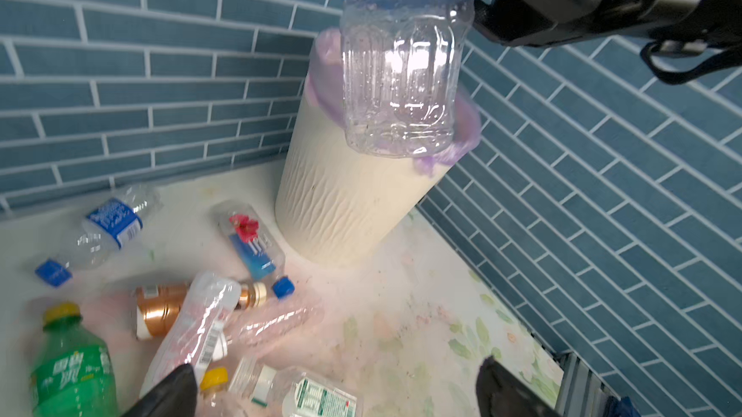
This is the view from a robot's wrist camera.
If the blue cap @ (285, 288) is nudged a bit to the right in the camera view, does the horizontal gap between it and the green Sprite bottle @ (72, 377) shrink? no
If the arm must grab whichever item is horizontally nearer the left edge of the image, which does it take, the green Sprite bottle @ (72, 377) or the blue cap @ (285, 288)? the green Sprite bottle
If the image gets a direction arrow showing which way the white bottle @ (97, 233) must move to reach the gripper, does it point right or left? right
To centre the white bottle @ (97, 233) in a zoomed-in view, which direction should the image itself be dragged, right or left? right
